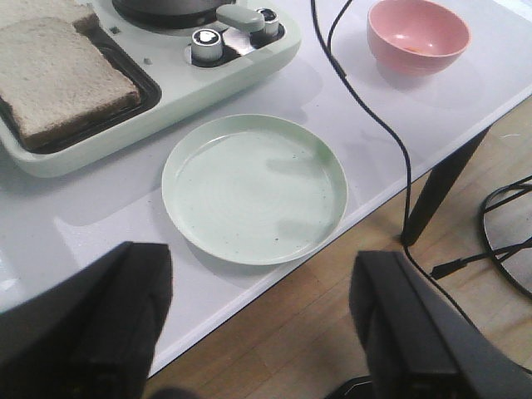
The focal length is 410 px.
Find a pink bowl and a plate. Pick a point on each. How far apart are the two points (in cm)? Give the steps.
Pink bowl: pixel (416, 36), depth ≈ 58.7 cm
Plate: pixel (255, 187), depth ≈ 42.1 cm
Offset in the image plane ≈ 31.0 cm
Depth offset = 58.7 - 42.1 = 16.6 cm
Total distance = √(offset in the image plane² + depth offset²) = √(31.0² + 16.6²) = 35.2 cm
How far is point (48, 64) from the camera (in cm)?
39.1
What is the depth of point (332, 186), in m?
0.426
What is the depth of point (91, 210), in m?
0.395
